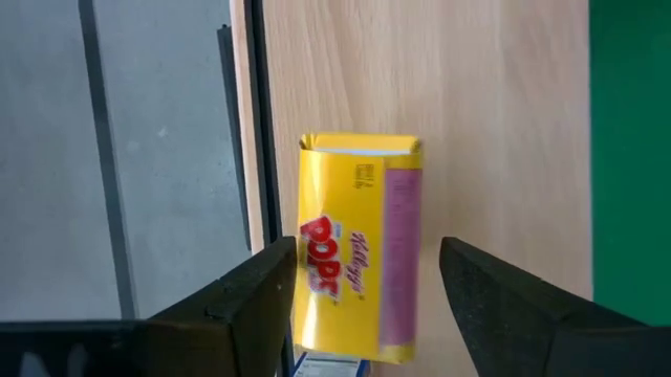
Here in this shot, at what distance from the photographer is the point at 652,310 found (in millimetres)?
229

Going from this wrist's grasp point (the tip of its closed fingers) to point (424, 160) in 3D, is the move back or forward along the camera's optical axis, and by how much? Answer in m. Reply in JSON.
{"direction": "forward", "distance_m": 0.105}

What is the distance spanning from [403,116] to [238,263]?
114.5 cm

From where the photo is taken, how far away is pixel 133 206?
4.326 ft

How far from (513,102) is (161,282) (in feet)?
4.723

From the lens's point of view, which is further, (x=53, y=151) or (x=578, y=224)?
(x=53, y=151)

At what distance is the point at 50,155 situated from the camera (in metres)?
1.386

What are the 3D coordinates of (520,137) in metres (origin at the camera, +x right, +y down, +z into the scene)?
(0.108, -0.032, 0.200)

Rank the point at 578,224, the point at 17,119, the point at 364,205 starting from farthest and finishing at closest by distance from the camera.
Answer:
1. the point at 17,119
2. the point at 578,224
3. the point at 364,205

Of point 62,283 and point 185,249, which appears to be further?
point 62,283

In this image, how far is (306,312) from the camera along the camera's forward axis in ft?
0.354

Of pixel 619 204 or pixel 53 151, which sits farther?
pixel 53 151

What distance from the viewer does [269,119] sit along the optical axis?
0.802 feet

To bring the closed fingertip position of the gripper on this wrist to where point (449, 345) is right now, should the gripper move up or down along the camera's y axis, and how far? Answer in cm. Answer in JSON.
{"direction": "down", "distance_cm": 8.2}

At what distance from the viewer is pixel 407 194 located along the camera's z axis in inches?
3.87

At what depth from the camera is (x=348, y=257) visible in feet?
0.336

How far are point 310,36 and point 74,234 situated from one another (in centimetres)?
162.8

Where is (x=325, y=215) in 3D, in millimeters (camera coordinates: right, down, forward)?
(-4, 7, 103)

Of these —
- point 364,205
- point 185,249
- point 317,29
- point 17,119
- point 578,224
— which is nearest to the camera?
point 364,205

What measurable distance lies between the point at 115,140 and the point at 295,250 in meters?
1.489

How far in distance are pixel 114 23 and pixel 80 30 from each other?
16.4 centimetres

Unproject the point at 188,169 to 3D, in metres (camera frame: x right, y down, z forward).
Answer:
(-0.552, -0.083, 1.243)

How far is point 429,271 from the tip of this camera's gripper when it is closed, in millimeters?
126

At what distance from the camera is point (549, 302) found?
6.4 cm

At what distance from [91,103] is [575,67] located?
5.232ft

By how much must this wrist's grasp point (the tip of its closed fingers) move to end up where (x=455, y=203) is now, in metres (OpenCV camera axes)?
(0.063, -0.012, 0.103)

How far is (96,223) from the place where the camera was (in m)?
1.370
